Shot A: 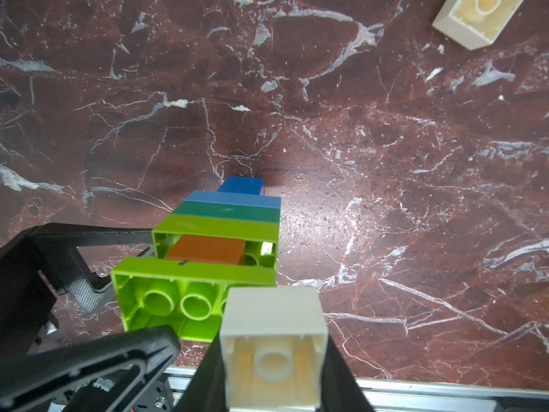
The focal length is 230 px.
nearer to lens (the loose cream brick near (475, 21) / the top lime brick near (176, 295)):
The top lime brick.
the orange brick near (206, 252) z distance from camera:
0.10 m.
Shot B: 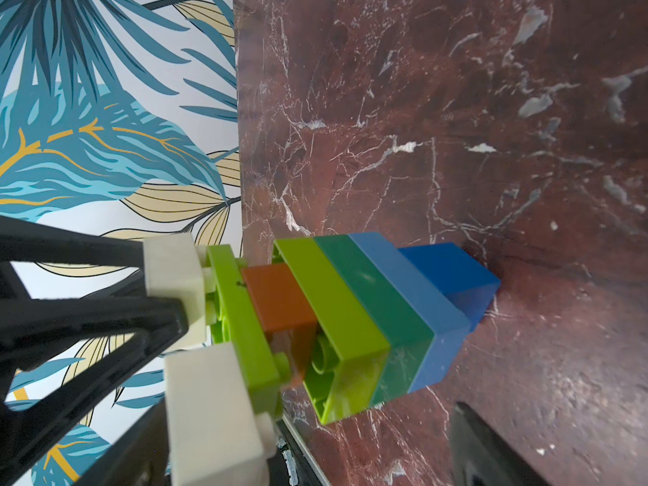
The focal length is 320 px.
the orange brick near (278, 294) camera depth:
0.11 m.
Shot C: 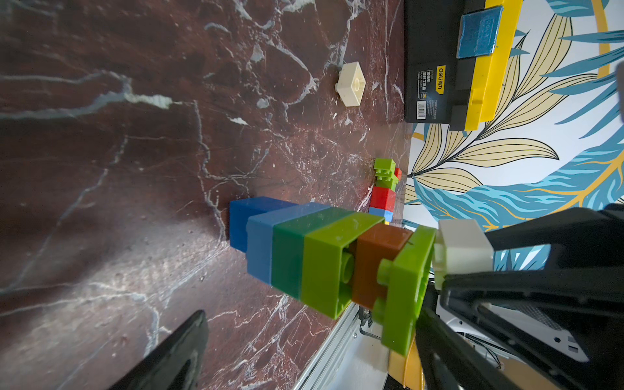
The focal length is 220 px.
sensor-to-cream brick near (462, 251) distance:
0.10 m.
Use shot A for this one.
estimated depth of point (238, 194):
0.16 m.
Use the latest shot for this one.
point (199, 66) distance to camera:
0.13 m.
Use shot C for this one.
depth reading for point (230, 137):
0.15 m.
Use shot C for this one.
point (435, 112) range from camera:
0.50 m.
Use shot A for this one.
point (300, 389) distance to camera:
0.07 m.
